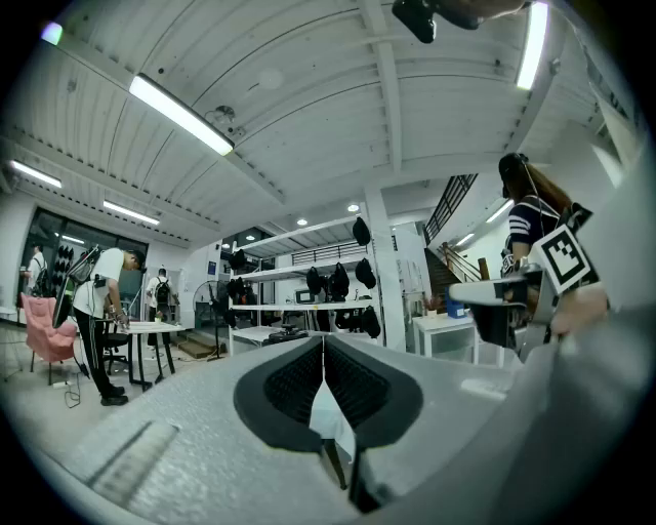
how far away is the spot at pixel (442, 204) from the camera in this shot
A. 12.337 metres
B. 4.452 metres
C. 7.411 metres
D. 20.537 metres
B
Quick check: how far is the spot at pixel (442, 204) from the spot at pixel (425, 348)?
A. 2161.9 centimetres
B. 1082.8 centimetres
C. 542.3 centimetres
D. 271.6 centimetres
C
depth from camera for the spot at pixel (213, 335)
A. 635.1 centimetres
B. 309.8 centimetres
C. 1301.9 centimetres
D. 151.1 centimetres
B
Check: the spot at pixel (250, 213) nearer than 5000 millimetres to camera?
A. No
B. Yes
B
